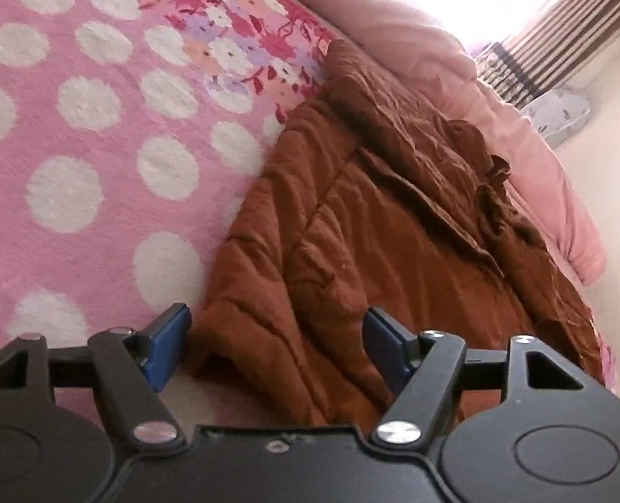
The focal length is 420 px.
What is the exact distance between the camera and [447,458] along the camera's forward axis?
5.7cm

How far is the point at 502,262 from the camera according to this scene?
424 mm

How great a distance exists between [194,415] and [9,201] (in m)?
0.108

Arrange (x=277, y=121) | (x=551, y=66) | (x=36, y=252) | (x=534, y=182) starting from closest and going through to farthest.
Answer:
(x=36, y=252) < (x=277, y=121) < (x=534, y=182) < (x=551, y=66)

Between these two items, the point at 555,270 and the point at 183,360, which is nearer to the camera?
the point at 183,360

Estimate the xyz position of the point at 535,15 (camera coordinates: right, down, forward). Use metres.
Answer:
(1.508, -1.476, 2.065)

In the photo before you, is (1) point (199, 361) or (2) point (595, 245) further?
(2) point (595, 245)

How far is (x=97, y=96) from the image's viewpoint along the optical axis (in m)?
0.189

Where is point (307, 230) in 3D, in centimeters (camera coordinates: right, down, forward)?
(-0.1, -1.1, 21.8)

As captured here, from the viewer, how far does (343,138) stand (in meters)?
0.318

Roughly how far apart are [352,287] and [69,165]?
5.83 inches

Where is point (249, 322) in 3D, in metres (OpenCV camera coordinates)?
(-0.022, 0.026, 0.151)

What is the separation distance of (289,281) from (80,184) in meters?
0.104

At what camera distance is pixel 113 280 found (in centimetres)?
14.7

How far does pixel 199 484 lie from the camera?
51 mm

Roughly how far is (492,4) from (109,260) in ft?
10.786

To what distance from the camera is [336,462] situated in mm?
58

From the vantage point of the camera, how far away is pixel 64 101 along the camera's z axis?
17.0 centimetres

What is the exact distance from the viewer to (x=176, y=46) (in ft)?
0.892

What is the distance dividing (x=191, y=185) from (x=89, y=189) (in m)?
0.059

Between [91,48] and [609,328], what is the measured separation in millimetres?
1969

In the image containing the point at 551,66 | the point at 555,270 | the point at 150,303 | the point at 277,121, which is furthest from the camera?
the point at 551,66
